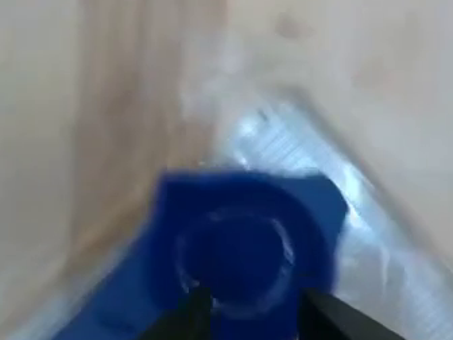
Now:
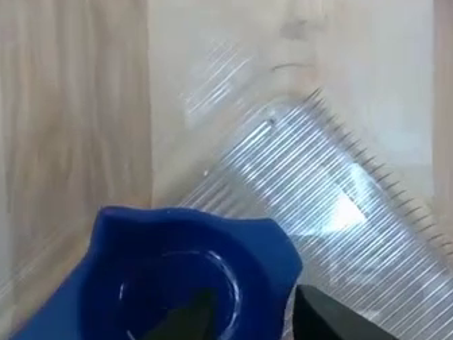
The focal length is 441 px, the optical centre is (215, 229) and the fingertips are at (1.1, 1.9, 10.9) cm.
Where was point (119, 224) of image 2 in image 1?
[180, 188]
